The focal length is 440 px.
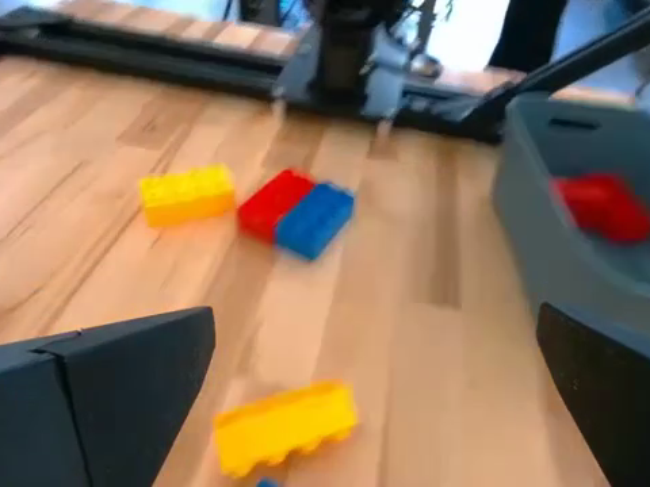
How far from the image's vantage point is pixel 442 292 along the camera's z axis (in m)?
0.299

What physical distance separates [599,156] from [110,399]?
1.363 ft

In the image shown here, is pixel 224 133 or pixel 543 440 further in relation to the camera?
pixel 224 133

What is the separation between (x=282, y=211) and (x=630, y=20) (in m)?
0.321

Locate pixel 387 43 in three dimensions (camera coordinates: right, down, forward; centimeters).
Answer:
(6.6, -20.8, 45.4)

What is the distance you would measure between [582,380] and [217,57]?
0.486 m

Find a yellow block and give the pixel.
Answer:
(285, 415)

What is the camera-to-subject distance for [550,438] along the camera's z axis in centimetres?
23.5

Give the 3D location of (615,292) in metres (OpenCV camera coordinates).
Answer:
(0.150, 0.025, 0.220)

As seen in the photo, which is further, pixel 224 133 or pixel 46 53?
pixel 46 53

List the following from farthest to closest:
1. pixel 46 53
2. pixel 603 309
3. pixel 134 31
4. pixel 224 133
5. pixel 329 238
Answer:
pixel 134 31
pixel 46 53
pixel 224 133
pixel 329 238
pixel 603 309

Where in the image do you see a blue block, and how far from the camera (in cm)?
[314, 221], 31.0 cm

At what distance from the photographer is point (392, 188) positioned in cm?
37.4

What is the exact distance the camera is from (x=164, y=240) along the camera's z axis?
0.310 m

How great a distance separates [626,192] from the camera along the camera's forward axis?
0.353m

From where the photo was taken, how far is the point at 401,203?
36.1 cm

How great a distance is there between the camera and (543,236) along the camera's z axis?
0.892ft

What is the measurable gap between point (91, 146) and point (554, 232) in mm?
364

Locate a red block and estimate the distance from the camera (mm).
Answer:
(275, 203), 319 mm

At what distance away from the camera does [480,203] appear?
37.0 centimetres
